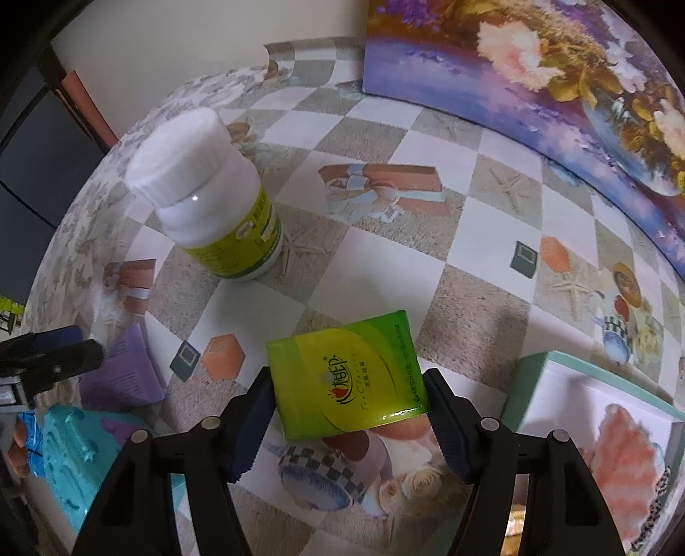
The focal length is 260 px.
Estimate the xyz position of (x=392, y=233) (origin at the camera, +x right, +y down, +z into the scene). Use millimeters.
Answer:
(30, -44, 167)

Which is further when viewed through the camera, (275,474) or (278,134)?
(278,134)

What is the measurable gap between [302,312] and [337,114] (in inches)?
8.19

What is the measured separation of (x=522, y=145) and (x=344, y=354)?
0.886ft

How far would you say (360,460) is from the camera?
0.126 meters

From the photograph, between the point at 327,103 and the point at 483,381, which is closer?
the point at 483,381

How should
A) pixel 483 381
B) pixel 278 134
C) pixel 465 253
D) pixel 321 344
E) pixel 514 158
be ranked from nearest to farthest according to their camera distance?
pixel 321 344 < pixel 483 381 < pixel 465 253 < pixel 514 158 < pixel 278 134

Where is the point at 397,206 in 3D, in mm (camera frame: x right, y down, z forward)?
(36, -66, 173)

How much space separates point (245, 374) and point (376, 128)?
0.231 m

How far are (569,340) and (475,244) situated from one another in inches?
3.81

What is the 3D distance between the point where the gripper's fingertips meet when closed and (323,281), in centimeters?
6.0

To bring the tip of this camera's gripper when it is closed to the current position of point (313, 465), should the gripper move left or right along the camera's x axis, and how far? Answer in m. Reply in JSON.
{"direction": "left", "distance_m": 0.020}

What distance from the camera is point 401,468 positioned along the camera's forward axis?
4.81 inches

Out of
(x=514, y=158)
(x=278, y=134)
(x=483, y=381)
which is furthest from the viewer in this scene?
(x=278, y=134)

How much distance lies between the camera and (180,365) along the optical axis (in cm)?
15.1

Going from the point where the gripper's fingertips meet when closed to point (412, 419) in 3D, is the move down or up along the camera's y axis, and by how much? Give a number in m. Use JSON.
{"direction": "down", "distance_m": 0.028}

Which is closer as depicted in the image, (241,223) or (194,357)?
(241,223)

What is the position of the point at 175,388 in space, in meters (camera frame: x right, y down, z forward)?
(-0.119, 0.060, 0.146)

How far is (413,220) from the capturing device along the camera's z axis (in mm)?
169

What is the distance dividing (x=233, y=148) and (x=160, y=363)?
0.153 meters

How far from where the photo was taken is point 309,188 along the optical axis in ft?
0.611

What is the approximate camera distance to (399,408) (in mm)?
98

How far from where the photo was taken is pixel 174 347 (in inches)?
6.12

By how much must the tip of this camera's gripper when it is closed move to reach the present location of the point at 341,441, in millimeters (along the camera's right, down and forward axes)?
(-4, 40, 1)

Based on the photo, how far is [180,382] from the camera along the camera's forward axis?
0.147 m

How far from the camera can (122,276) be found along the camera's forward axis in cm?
18.2

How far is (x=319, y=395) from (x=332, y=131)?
225 millimetres
